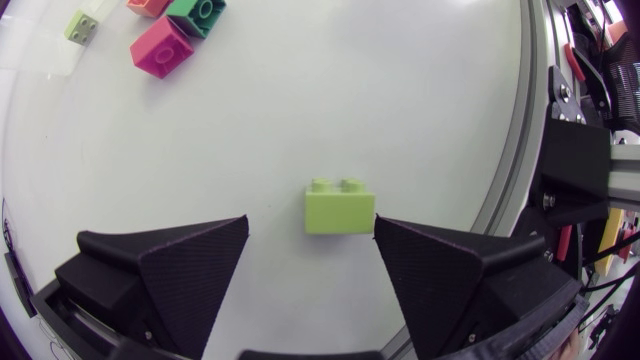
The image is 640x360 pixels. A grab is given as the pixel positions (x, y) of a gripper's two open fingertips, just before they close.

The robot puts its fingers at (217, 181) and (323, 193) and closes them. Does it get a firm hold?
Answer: No

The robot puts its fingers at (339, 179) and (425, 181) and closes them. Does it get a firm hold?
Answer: No

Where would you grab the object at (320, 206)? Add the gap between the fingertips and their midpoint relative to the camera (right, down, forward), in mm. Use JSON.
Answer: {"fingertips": [[285, 196], [379, 200]], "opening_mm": 52, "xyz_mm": [13, 20, 122]}

